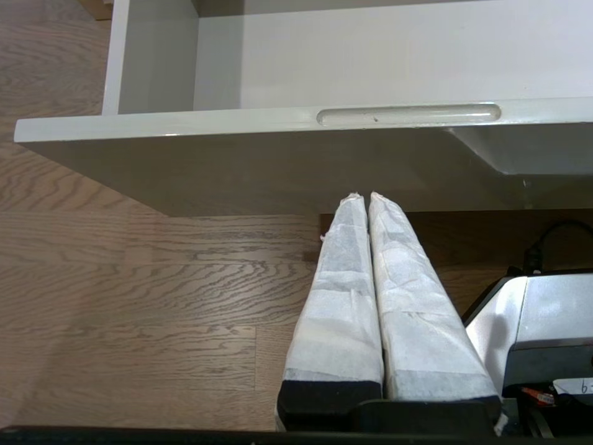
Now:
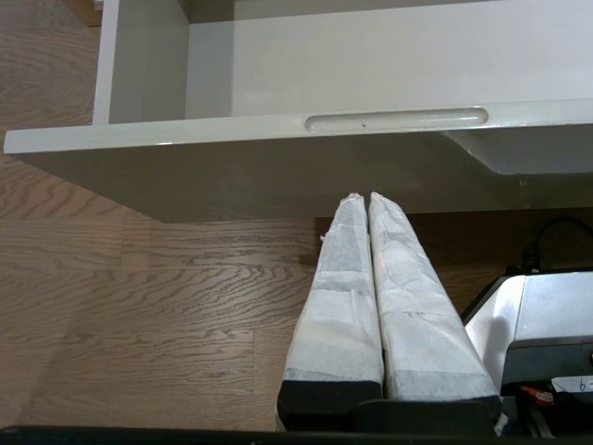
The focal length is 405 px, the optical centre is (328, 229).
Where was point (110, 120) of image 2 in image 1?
[119, 111]
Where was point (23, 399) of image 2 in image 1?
[26, 390]
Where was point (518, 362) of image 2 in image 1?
[520, 364]
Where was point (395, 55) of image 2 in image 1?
[404, 52]
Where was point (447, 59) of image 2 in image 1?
[456, 58]
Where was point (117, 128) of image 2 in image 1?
[126, 119]
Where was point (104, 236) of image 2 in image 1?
[108, 229]
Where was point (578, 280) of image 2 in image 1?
[582, 281]
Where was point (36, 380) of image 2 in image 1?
[38, 372]
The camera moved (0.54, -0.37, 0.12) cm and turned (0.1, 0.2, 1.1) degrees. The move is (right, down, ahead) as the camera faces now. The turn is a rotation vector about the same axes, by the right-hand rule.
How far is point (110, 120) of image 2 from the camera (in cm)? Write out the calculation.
Match in image 1: (119, 111)
Lens distortion: small
With the camera's turn undone = (119, 111) rotated by (-0.1, -0.2, -1.1) degrees = (115, 116)
Shift in x = 115 - 110 = 5 px, too small to triangulate
Depth ≈ 34.6 cm
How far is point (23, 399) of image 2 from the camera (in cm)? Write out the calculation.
Match in image 1: (26, 390)
Lens distortion: small
With the camera's turn undone = (26, 390) rotated by (-0.1, -0.2, -1.1) degrees = (27, 397)
Shift in x = 27 - 23 = 4 px, too small to triangulate
Depth ≈ 83.4 cm
